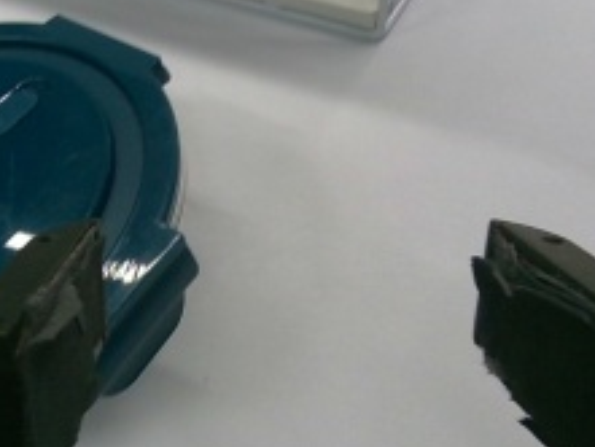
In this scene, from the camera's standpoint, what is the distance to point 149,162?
16.8 centimetres

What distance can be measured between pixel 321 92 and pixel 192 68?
67 mm

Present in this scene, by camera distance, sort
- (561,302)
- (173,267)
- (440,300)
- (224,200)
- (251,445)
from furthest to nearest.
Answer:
1. (224,200)
2. (440,300)
3. (251,445)
4. (173,267)
5. (561,302)

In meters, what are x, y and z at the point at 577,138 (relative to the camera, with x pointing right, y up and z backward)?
(0.116, 0.035, -0.256)

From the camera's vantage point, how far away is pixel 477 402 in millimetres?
196

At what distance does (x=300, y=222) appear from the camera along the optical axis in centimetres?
23.7

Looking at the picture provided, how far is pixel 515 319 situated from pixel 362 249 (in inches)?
5.47

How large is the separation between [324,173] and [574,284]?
17.3 cm

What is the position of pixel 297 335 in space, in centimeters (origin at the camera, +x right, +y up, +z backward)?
(0.0, -4.0, -21.1)

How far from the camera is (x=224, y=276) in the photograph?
22.5cm

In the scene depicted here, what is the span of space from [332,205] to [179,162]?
89 mm

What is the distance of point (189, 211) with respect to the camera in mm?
242

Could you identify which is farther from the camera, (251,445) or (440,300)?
(440,300)

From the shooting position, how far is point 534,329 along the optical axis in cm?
8.7

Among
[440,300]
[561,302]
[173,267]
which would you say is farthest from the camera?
[440,300]

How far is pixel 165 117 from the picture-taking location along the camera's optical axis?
6.91 inches

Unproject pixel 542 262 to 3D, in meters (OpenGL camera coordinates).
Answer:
(0.035, -0.006, -0.089)

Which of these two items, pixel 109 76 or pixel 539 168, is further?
pixel 539 168

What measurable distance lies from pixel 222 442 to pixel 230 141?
0.131 metres

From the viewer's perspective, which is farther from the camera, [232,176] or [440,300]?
[232,176]

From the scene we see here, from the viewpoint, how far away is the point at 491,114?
0.265 metres

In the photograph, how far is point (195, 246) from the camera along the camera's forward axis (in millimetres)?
233

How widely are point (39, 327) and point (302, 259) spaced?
0.523 feet
